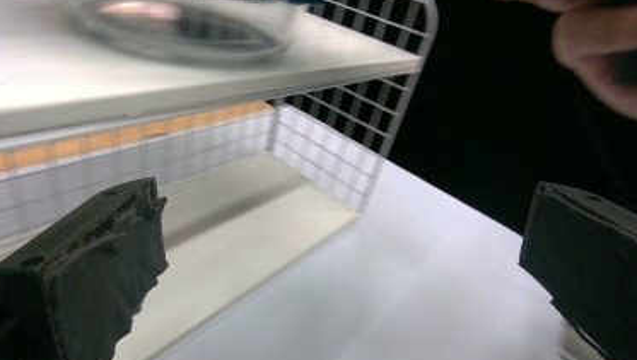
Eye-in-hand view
The point at <318, 301> is less than 0.21 m from camera, true?
No
At what distance from the camera does the point at <110, 311> appear (m)? Leave out the unit.
0.068
Which is nearer to the camera, would you say: the point at <354, 180> or the point at <613, 58>?
point at <613, 58>
distance from the point at <146, 157> to the point at <110, 311> (m)? Leave out the unit.
0.391
Between the point at <537, 348> and the point at <146, 157>, which is at greater depth?
point at <146, 157>
Is the point at <555, 217> in excess of 0.053 m from the lens?
Yes
